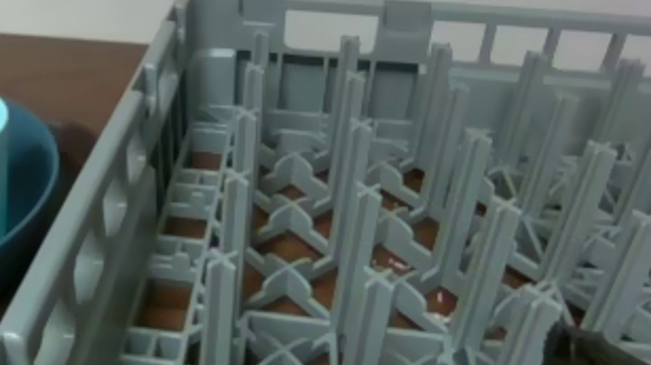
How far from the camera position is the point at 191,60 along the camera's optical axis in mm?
438

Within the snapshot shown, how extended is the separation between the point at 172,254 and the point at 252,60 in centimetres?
15.5

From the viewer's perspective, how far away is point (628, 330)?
0.339 metres

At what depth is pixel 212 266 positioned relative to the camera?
23.6cm

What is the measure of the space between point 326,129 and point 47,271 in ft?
0.937

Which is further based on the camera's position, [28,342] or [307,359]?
[307,359]

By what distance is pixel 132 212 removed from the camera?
0.986 feet

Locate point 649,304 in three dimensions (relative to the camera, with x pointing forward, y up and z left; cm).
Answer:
(37.0, -5.8, -15.2)

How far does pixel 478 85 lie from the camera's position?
0.464 meters

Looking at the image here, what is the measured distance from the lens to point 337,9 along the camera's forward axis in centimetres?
45.3

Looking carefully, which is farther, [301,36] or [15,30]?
[15,30]

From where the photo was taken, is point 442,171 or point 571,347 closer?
point 571,347

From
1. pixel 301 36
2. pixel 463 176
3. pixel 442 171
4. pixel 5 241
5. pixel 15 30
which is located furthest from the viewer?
pixel 15 30

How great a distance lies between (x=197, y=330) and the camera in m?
0.305

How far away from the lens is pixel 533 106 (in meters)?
0.457

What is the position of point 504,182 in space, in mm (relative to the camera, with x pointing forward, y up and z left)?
(459, 1, -108)

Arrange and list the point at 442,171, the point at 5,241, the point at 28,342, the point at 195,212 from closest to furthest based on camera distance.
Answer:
the point at 28,342 → the point at 5,241 → the point at 195,212 → the point at 442,171

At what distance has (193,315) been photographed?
1.045 feet

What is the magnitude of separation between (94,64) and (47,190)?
0.865 ft

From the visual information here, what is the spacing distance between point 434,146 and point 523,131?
7.3cm

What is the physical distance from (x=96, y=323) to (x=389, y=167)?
0.241 meters

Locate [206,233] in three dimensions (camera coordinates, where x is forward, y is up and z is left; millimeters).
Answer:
(366, -27, 64)

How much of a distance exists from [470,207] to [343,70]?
0.421ft
